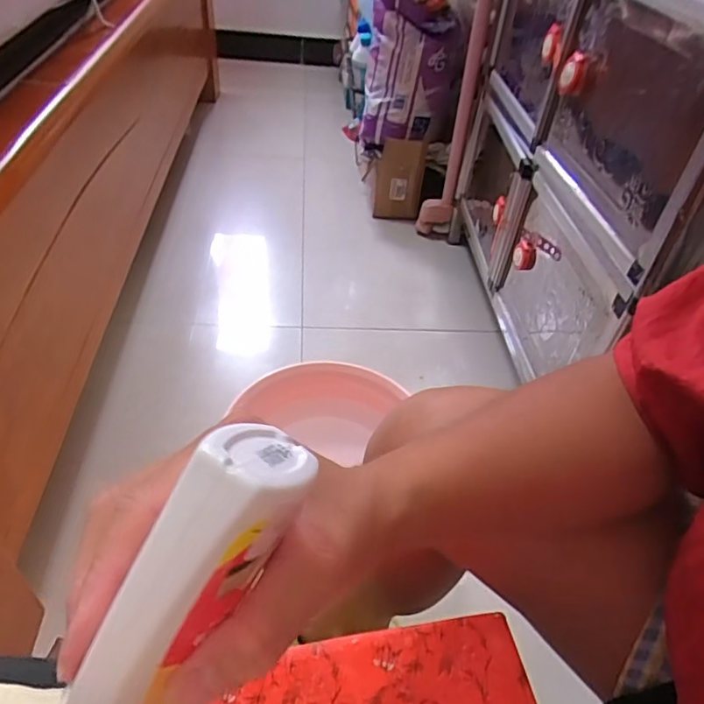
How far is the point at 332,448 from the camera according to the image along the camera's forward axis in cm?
93.8

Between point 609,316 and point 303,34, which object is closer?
point 609,316

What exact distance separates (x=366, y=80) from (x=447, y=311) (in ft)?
2.14

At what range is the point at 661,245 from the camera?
57.4 centimetres

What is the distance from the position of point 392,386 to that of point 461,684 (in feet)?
2.08

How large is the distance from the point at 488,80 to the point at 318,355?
68.6 cm

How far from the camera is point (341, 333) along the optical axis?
1182 mm

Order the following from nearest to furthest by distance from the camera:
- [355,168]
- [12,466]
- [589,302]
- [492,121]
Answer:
[12,466] < [589,302] < [492,121] < [355,168]

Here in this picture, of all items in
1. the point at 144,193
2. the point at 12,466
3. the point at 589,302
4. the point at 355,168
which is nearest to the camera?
the point at 12,466

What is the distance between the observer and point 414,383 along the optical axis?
1090mm

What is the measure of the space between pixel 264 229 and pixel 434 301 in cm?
75.4

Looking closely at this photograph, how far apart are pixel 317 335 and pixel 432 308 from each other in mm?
403

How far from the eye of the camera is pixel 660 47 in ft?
2.01

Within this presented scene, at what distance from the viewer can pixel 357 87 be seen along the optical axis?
1553 millimetres

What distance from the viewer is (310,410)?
37.14 inches

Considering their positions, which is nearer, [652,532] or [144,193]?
[652,532]

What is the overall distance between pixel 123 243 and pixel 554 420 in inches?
48.91

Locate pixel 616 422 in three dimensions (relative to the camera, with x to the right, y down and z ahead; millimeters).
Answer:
(137, 37, 288)

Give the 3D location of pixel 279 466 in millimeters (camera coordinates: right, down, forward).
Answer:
(-21, 33, 159)

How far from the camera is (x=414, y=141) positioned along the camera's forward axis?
1367mm

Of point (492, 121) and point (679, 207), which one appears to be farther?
point (492, 121)

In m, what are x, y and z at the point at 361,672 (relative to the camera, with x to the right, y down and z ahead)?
(0.005, 0.172, 0.297)

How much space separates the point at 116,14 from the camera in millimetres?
1312
